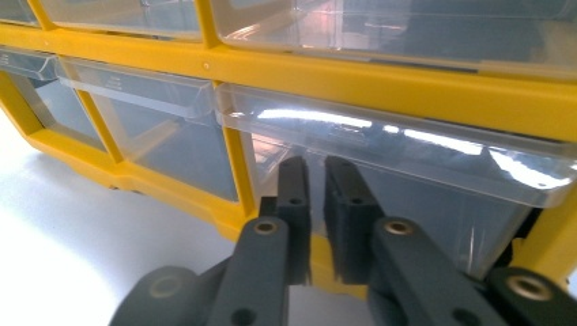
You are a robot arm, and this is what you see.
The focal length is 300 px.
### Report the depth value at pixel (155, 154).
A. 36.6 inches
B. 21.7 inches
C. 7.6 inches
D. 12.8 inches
C

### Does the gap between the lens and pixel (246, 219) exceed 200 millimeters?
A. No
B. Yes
A

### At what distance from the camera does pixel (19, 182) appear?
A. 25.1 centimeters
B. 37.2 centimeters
A

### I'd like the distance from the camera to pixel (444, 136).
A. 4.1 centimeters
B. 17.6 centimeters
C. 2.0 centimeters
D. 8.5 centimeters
D

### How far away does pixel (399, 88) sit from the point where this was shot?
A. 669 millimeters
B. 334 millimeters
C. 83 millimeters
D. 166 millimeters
C

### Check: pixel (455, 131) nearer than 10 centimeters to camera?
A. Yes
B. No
A

